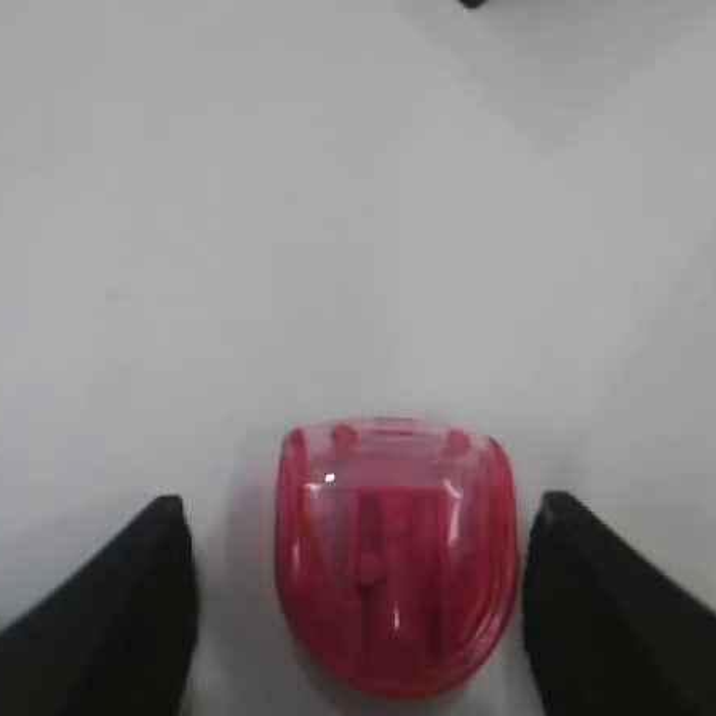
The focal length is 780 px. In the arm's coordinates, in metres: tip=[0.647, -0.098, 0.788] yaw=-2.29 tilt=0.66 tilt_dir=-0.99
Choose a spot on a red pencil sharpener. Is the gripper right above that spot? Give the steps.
Red pencil sharpener: at (393, 560)
Where the gripper would land: (356, 518)
Error right in the image: about 0.005 m
Error up in the image: about -0.007 m
Image right, in the arm's axes = (cos(yaw), sin(yaw)) = (cos(-2.29), sin(-2.29)) = (-0.659, -0.752)
Image up, in the arm's axes = (-sin(yaw), cos(yaw)) = (0.752, -0.659)
Move = error right * image right + error up * image up = 0.005 * (-0.659, -0.752) + (-0.007) * (0.752, -0.659) = (-0.009, 0.001) m
Target = tip + move = (0.647, -0.098) + (-0.009, 0.001) = (0.638, -0.097) m
Length of the move = sqrt((-0.009)^2 + 0.001^2) = 0.009 m
Lined up (within 0.02 m)? 0.009 < 0.02, so yes
